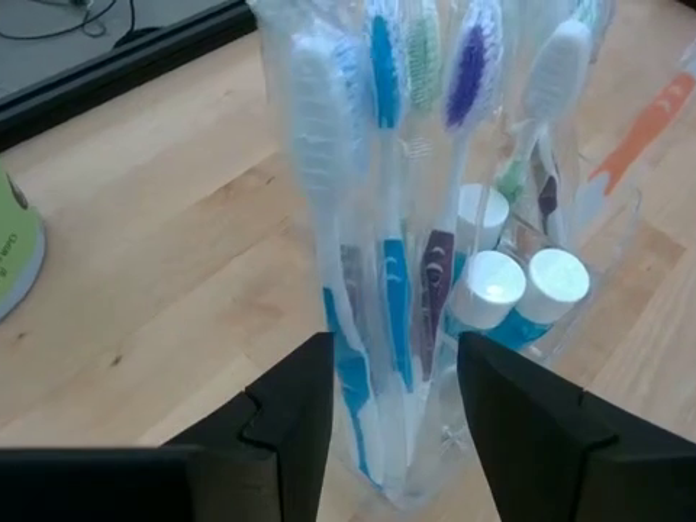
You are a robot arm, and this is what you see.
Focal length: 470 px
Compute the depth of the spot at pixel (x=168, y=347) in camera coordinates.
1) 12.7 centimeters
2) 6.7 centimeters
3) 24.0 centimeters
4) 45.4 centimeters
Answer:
3
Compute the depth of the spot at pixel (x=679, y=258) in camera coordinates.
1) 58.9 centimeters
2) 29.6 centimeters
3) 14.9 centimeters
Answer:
2
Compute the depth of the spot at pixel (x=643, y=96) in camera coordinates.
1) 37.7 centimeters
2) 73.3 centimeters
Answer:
1
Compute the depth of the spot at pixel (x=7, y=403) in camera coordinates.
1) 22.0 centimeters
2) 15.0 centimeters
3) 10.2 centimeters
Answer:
1
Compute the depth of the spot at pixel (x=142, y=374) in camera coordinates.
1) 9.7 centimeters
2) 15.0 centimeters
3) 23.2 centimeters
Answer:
3
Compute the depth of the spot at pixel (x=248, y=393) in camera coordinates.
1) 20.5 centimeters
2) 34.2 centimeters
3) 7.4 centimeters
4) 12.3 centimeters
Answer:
3
